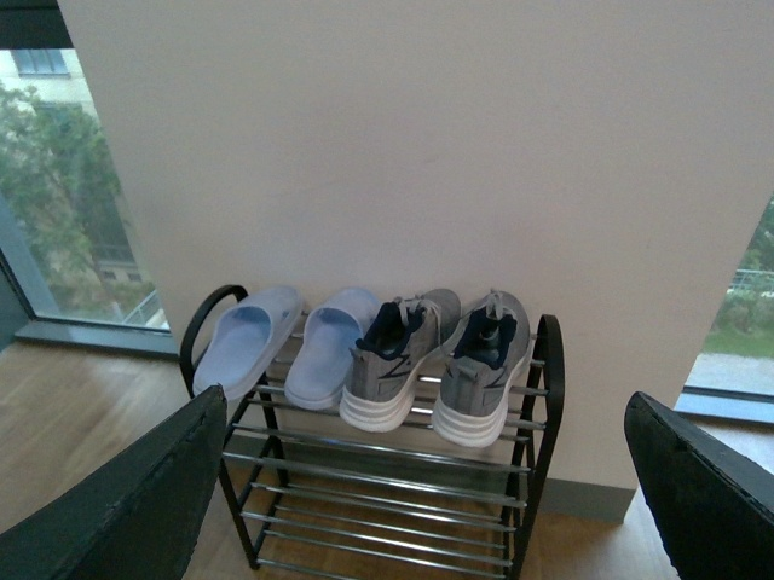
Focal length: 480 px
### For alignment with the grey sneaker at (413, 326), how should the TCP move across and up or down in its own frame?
20 mm right, then 233 mm down

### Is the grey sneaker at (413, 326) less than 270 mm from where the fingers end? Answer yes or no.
No

